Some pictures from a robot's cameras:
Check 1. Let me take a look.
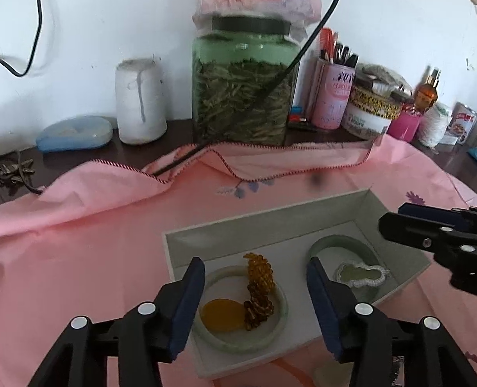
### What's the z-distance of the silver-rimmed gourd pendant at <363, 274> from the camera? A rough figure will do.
The depth at the silver-rimmed gourd pendant at <363, 274> is 0.17 metres.

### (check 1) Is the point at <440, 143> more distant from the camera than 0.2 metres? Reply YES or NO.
YES

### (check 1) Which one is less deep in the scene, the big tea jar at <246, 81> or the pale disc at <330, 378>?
Of the big tea jar at <246, 81> and the pale disc at <330, 378>, nearest the camera position is the pale disc.

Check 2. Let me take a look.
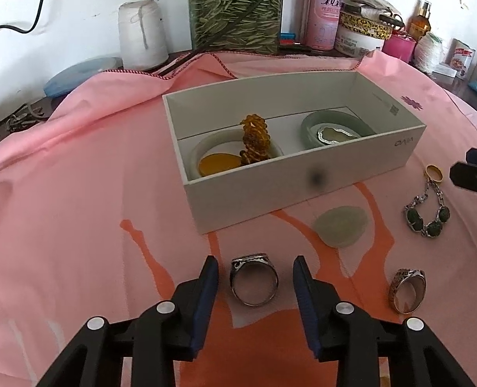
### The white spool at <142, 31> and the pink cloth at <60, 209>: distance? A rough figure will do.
Measured in 3D, the distance from the white spool at <142, 31> to the pink cloth at <60, 209> is 0.27 metres.

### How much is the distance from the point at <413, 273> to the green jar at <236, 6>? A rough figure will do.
Straight-line distance, the point at <413, 273> to the green jar at <236, 6>: 0.30 metres.

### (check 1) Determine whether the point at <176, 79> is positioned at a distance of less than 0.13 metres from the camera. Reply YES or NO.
NO

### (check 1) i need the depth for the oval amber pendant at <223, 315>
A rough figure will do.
The range from the camera to the oval amber pendant at <223, 315> is 0.14 metres.

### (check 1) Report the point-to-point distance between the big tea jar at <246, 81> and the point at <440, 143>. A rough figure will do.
Between the big tea jar at <246, 81> and the point at <440, 143>, the distance is 0.56 metres.

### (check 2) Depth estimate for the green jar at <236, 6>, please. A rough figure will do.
The green jar at <236, 6> has a depth from the camera of 0.22 metres.

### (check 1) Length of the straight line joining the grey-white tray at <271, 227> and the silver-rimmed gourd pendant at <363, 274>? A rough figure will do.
The distance of the grey-white tray at <271, 227> from the silver-rimmed gourd pendant at <363, 274> is about 0.09 metres.

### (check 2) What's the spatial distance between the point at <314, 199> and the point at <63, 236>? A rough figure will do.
The actual distance between the point at <314, 199> and the point at <63, 236> is close to 0.18 metres.

